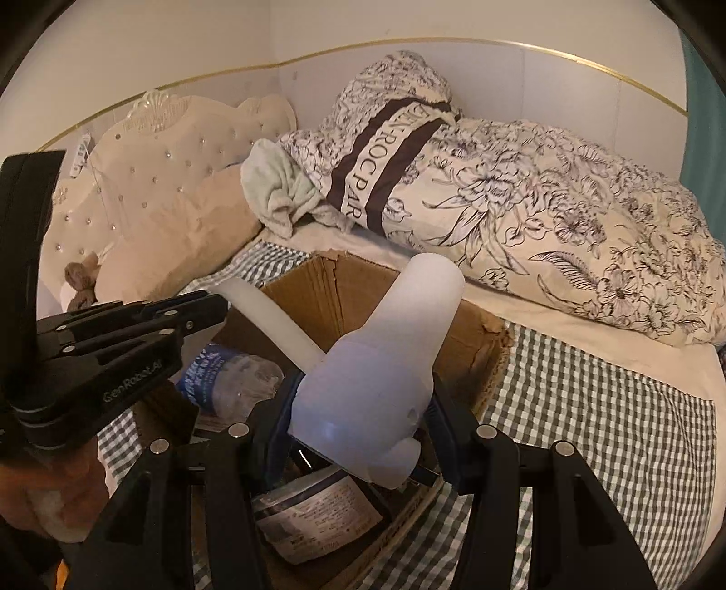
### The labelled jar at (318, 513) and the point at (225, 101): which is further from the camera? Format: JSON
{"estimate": "point at (225, 101)"}

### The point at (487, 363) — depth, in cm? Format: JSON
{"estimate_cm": 23.5}

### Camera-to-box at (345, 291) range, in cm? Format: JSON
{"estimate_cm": 33.9}

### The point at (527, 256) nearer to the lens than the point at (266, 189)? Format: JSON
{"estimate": true}

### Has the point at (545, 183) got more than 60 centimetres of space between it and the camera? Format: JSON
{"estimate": false}

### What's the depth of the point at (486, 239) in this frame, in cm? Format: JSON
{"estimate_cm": 41.3}

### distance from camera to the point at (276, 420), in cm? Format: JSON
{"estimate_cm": 7.8}

